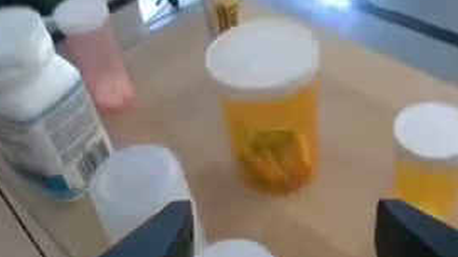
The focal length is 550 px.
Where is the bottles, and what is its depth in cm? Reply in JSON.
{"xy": [271, 113], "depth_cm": 21.2}
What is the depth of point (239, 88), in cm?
20.3
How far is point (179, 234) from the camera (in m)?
0.088
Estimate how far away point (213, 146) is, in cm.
28.0
